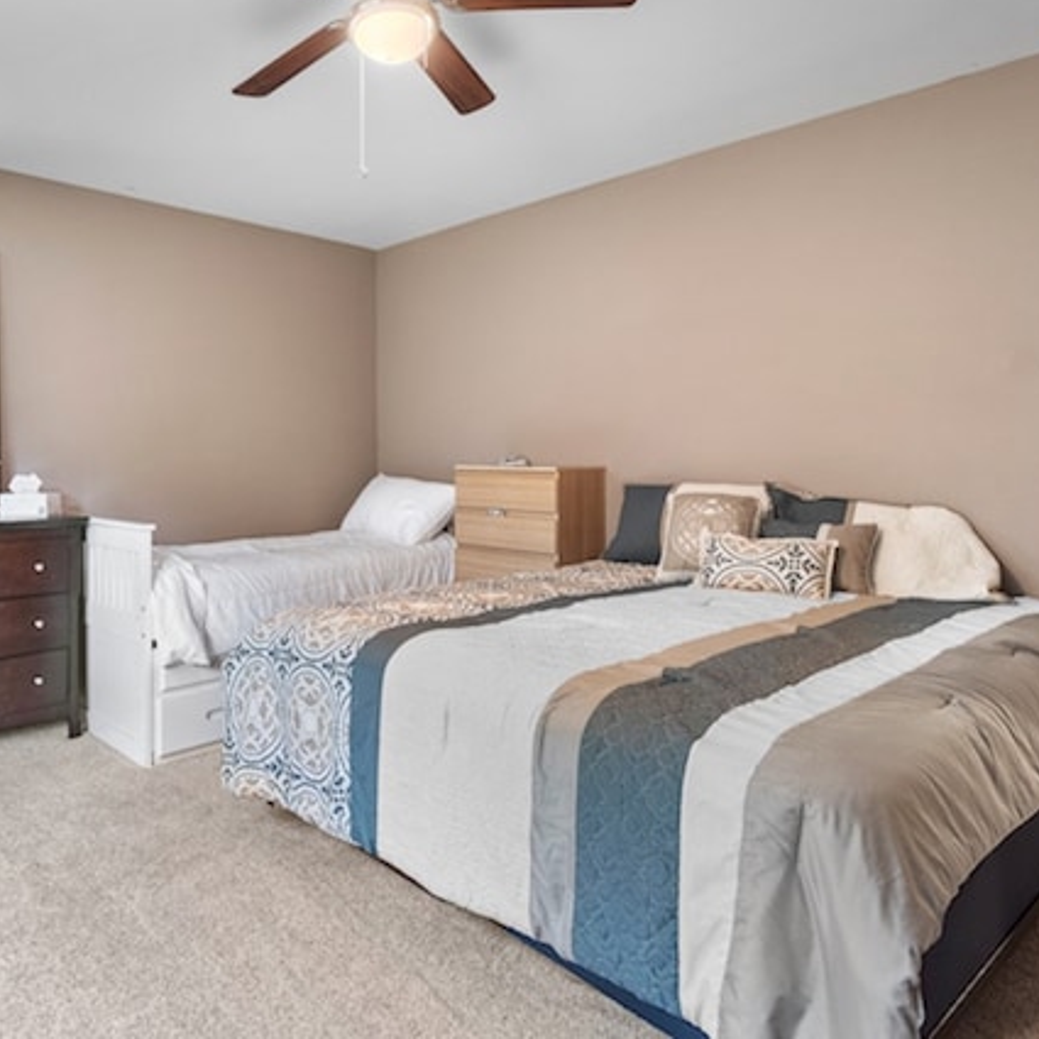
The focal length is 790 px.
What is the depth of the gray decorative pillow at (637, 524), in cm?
333.4
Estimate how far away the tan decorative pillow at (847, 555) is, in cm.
264.3
